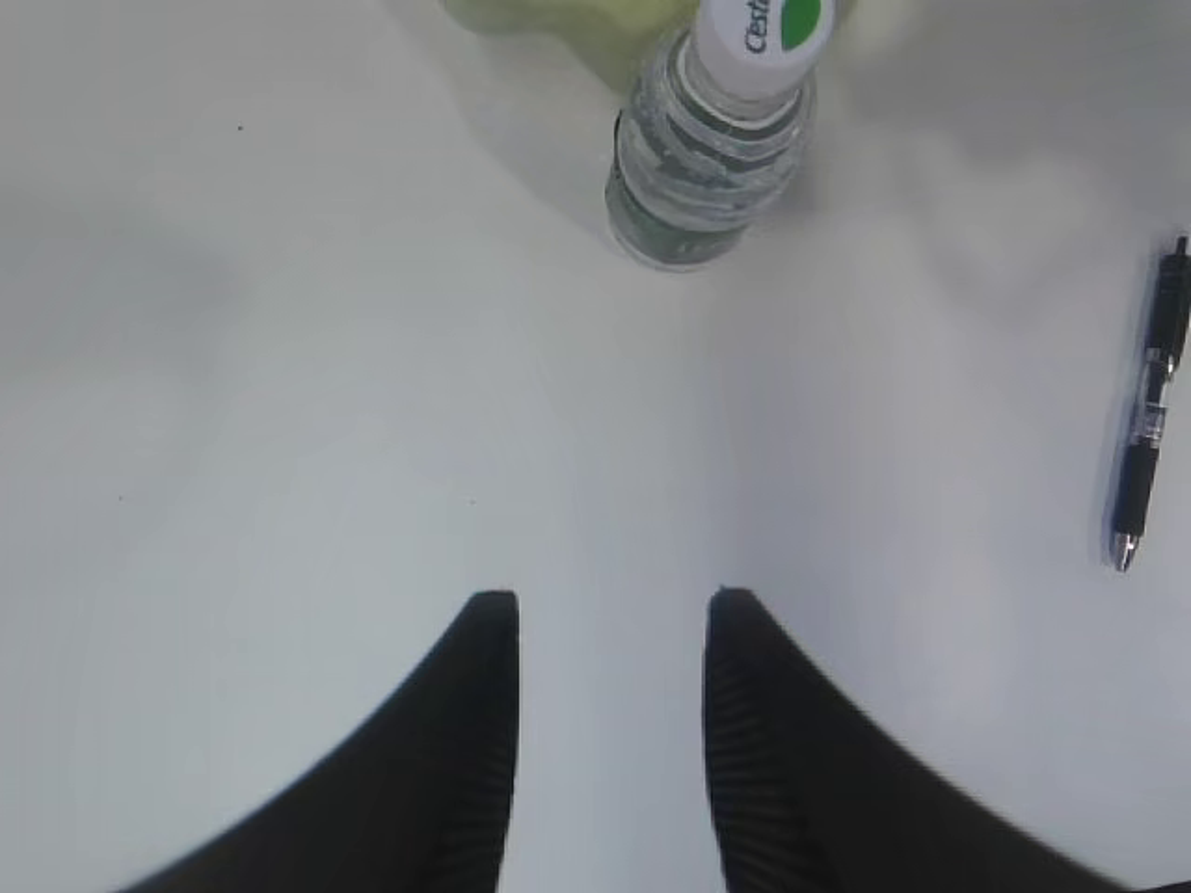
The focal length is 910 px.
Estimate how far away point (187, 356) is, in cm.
38.7
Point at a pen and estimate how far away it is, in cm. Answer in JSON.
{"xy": [1150, 419], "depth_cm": 40.0}
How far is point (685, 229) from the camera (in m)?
0.317
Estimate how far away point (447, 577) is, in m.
0.387
